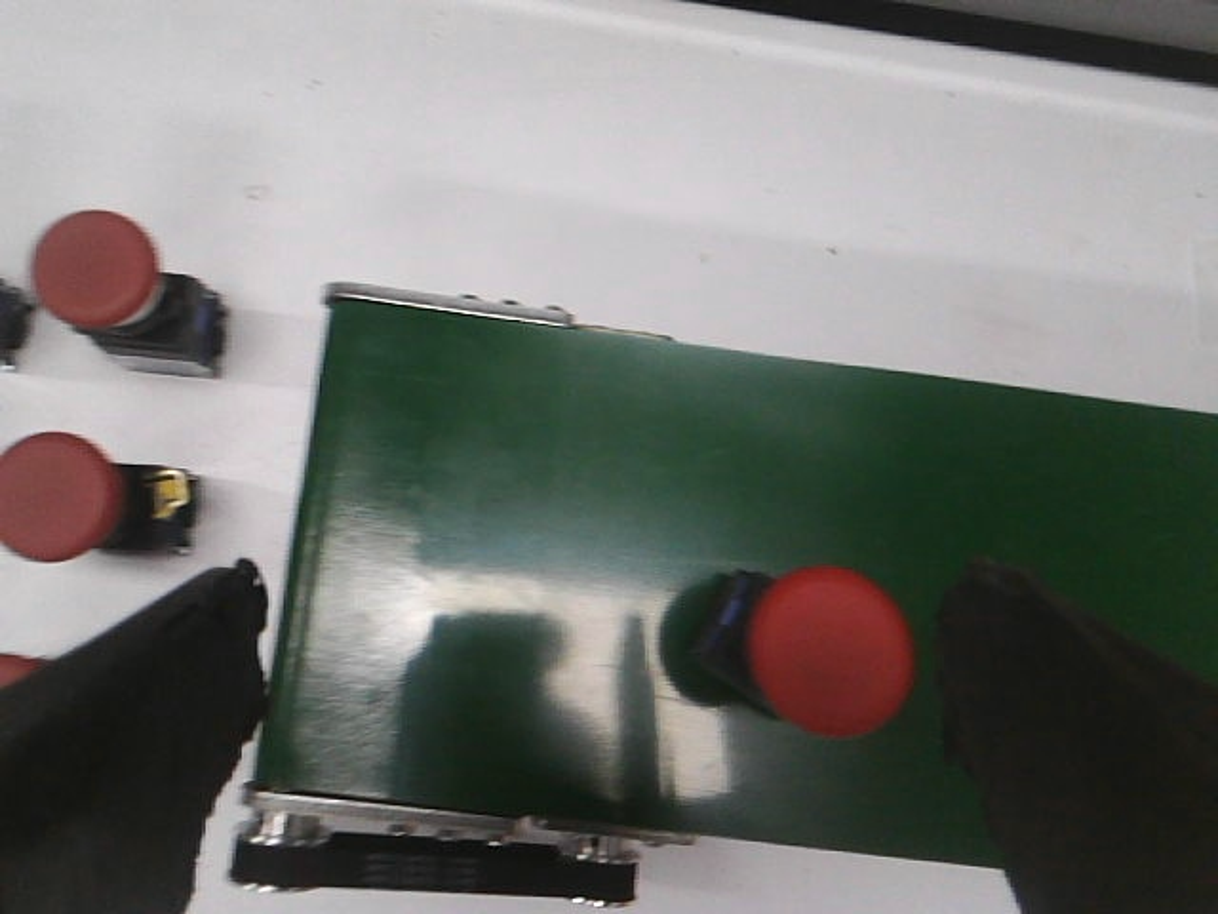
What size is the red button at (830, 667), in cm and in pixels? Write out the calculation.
Physical size ≈ 3.8 cm
Edge pixels: (830, 568), (830, 735)
Size in pixels = 735 − 568 = 167 px
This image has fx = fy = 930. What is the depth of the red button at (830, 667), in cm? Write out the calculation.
Depth = focal length × physical size ÷ size in pixels = 930 × 3.8 ÷ 167 = 21.2 cm
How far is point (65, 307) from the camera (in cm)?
27.9
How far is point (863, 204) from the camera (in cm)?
39.4
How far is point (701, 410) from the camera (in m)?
0.294
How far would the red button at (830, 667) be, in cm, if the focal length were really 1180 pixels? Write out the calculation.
Depth = focal length × physical size ÷ size in pixels = 1180 × 3.8 ÷ 167 = 26.9 cm
